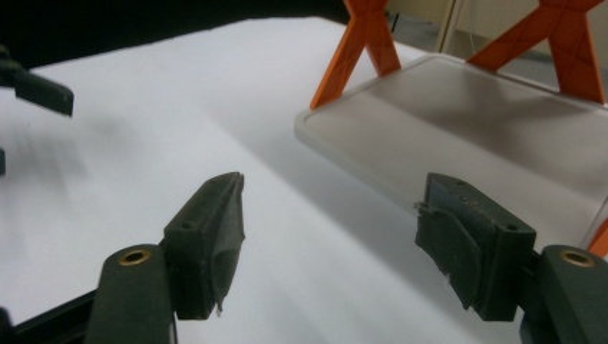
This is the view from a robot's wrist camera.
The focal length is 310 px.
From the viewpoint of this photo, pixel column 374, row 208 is 227 millimeters away.
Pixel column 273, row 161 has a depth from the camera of 267 millimeters.
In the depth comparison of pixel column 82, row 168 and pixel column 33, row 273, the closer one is pixel column 33, row 273.
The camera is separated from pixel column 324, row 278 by 187 millimeters.
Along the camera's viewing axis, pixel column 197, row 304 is 70 millimeters out.
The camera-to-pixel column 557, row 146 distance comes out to 264 millimeters.
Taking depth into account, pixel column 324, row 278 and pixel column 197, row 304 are 127 millimeters apart.
